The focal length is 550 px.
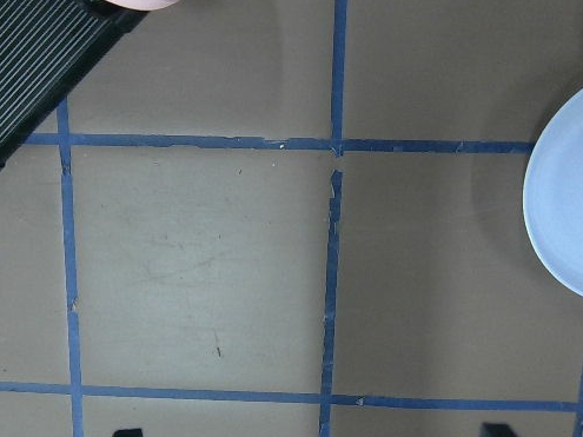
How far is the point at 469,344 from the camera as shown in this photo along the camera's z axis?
51.0cm

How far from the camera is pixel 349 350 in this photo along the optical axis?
20.07 inches

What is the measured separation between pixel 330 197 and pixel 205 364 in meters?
0.197

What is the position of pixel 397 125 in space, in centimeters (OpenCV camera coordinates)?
(9.1, -8.0, 48.0)

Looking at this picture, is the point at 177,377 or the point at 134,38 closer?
the point at 134,38

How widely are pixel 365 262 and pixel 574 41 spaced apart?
9.90 inches

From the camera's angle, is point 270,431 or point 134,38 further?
point 270,431

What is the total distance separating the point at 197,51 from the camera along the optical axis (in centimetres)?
46.9

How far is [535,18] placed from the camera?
468mm

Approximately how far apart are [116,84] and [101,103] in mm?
21

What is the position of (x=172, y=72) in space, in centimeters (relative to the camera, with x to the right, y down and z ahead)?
(-10.2, -12.5, 47.1)

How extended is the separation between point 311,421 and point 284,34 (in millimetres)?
355

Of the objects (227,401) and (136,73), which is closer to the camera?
(136,73)

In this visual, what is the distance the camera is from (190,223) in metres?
0.491

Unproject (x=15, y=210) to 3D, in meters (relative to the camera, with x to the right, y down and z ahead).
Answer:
(-0.251, -0.008, 0.487)

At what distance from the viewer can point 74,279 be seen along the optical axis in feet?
1.633

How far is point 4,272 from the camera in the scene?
1.627 ft

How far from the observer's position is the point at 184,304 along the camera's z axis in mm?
502

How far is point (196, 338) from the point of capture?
50.7 cm

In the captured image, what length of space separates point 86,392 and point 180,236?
0.183m

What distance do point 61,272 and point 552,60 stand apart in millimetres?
469
